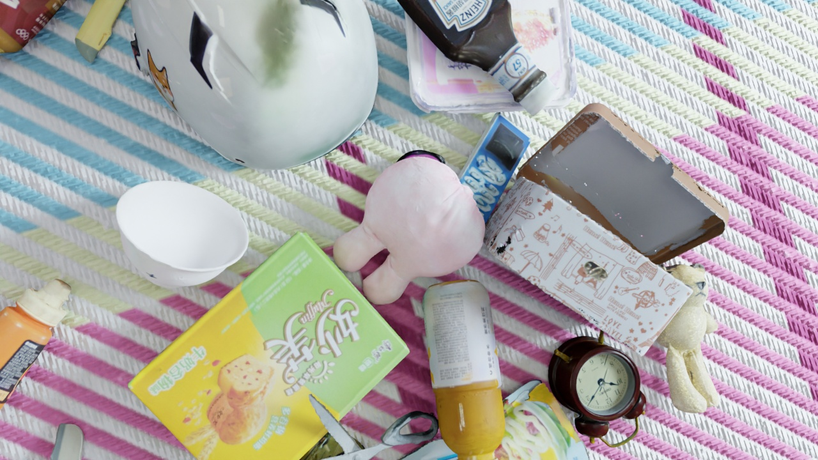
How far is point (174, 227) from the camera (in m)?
0.52
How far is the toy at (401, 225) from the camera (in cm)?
57.6
